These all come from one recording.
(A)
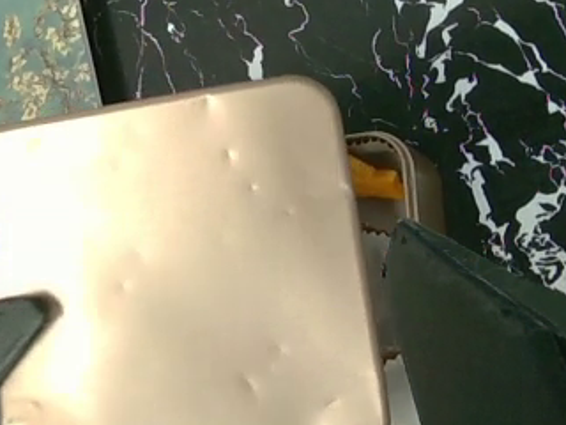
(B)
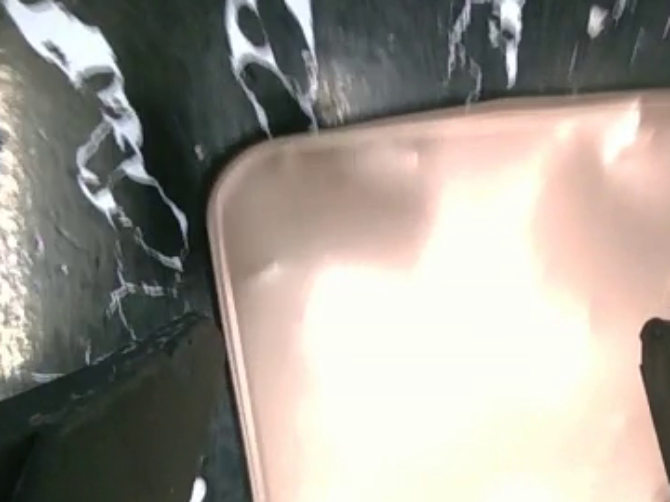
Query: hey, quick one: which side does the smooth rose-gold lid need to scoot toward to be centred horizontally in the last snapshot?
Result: Left
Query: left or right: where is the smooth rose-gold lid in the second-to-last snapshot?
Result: Left
